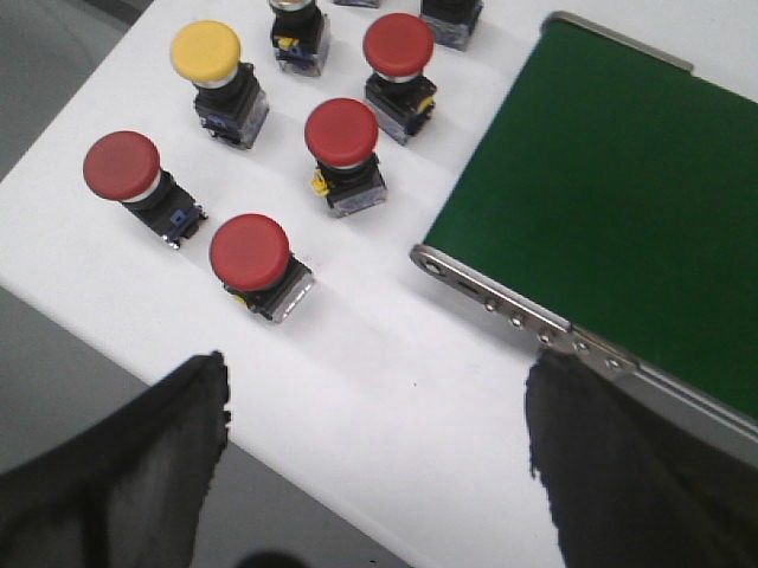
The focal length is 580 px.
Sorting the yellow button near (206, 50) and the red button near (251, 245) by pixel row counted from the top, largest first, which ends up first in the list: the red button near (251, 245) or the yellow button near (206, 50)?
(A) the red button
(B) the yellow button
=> A
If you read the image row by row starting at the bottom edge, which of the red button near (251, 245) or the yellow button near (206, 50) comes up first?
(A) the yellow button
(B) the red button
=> B
